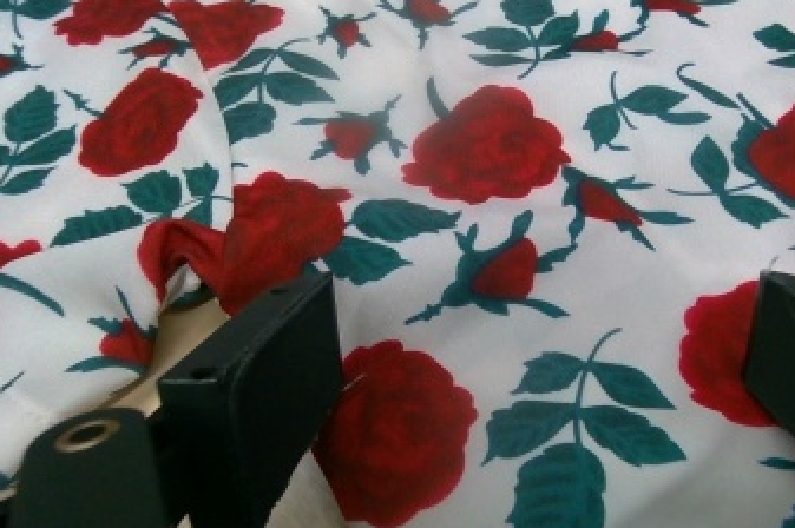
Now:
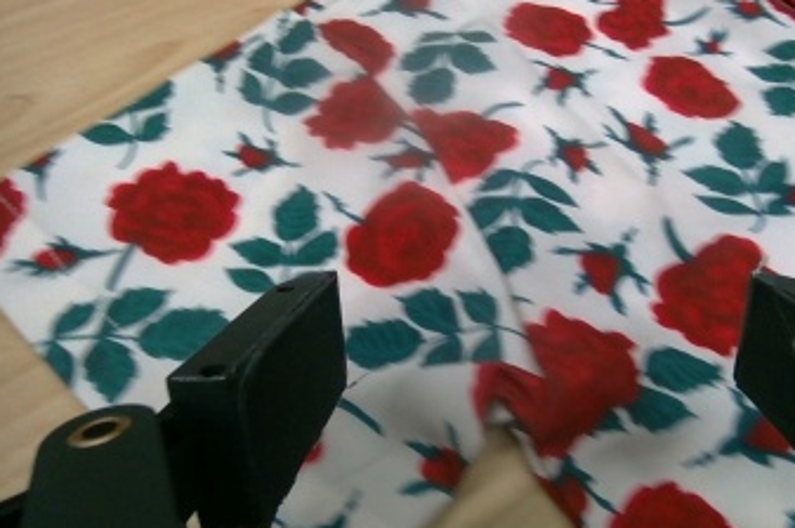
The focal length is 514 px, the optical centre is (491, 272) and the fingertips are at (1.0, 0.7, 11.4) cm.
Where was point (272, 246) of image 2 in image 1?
[1, 149]
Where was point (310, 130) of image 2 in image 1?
[59, 31]
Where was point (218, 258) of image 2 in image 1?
out of view
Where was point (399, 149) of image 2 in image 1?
[148, 39]
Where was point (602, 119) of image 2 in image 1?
out of view
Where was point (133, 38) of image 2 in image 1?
out of view
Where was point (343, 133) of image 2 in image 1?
[92, 29]
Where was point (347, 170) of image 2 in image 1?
[93, 67]
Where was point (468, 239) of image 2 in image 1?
[204, 118]
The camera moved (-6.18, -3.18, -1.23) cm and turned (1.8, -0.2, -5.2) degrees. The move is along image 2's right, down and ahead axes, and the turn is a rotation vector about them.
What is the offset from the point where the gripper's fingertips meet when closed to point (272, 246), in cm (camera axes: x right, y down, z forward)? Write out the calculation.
Same point in image 1: (1, 149)
Lens distortion: small
Corrected for the turn = (1, 149) rotated by (-1.8, 0.2, 5.2) degrees = (21, 123)
Parallax in x = 21 - 272 = -251 px
Pixels from centre = 21 - 491 = -470 px
Depth = (focal length * move right - pixels from centre * move ahead) / parallax = (514 * (-6.18) - (-470) * (-1.23)) / (-251) = (-3176.52 - 578.1) / (-251) = -3754.62 / (-251) = 15.0 cm
Right of the camera = (x - centre x) * depth / focal length = (272 - 491) * 15.0 / 514 = -6.4 cm
Down from the camera = (y - centre y) * depth / focal length = (246 - 272) * 15.0 / 514 = -0.8 cm
From the fingertips = (right, down, depth) - fingertips = (-6.4, -0.8, 15.0) - (1.0, 0.7, 11.4) = (-7.4, -1.5, 3.6) cm
Between the fingers? no
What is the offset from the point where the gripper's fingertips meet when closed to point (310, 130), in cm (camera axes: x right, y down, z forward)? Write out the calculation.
Same point in image 1: (59, 31)
Lens distortion: small
Corrected for the turn = (59, 31) rotated by (-1.8, 0.2, 5.2) degrees = (91, 14)
Parallax in x = 91 - 310 = -219 px
Pixels from centre = 91 - 491 = -400 px
Depth = (focal length * move right - pixels from centre * move ahead) / parallax = (514 * (-6.18) - (-400) * (-1.23)) / (-219) = (-3176.52 - 492) / (-219) = -3668.52 / (-219) = 16.8 cm
Right of the camera = (x - centre x) * depth / focal length = (310 - 491) * 16.8 / 514 = -5.9 cm
Down from the camera = (y - centre y) * depth / focal length = (130 - 272) * 16.8 / 514 = -4.6 cm
From the fingertips = (right, down, depth) - fingertips = (-5.9, -4.6, 16.8) - (1.0, 0.7, 11.4) = (-6.9, -5.3, 5.4) cm
Between the fingers? no
